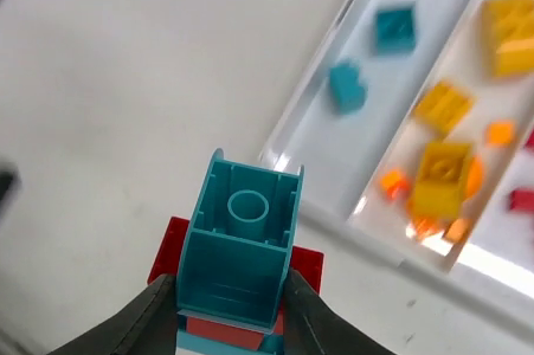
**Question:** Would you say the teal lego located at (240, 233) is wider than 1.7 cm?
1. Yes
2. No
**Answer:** 1.

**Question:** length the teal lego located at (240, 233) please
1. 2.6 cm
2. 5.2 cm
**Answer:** 2.

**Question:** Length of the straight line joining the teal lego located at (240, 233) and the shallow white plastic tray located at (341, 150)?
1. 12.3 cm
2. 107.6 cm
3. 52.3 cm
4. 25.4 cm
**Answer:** 4.

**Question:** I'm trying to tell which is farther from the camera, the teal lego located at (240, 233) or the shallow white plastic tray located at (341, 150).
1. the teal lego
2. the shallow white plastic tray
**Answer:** 2.

